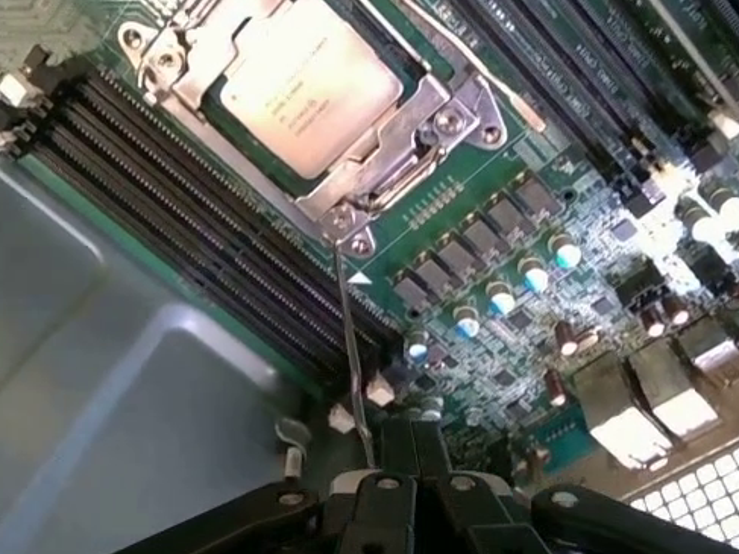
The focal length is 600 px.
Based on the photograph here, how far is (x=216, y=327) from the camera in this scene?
0.23 metres

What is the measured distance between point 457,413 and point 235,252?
10.7 cm

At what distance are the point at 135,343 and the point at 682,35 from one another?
0.19m

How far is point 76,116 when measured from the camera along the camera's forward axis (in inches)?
7.22

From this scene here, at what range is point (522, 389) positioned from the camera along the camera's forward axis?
230 mm

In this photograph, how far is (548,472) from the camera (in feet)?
0.77

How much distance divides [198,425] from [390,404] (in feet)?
0.25

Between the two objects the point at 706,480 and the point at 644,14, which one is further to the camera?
the point at 706,480

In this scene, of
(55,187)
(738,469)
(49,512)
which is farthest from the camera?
(55,187)

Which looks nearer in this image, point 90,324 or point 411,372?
point 90,324

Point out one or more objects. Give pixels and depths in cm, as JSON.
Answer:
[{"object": "thin metal lever", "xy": [351, 339], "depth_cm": 21.6}, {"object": "cpu", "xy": [310, 84], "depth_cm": 16.9}, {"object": "green motherboard", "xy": [519, 172], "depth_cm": 18.5}]

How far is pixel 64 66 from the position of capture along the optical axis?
169mm

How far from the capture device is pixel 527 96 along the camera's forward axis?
17.2 cm

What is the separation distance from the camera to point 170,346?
0.684 ft

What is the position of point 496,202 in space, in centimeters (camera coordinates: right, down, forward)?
(3.9, -2.3, 18.5)

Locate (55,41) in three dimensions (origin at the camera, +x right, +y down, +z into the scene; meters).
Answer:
(-0.095, -0.071, 0.177)

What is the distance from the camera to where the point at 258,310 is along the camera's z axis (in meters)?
0.22

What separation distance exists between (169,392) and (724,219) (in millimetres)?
182
